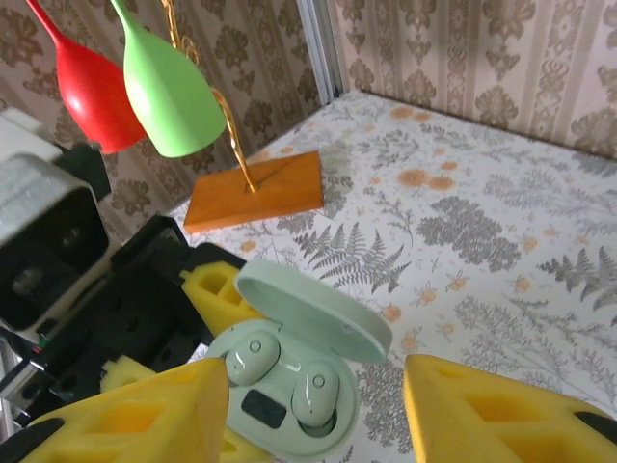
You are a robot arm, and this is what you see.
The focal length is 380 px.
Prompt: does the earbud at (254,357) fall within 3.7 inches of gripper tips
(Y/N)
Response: Y

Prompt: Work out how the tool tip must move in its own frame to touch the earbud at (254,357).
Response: left 0.8 inches, down 1.0 inches and forward 1.3 inches

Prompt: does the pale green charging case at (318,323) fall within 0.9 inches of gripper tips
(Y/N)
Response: N

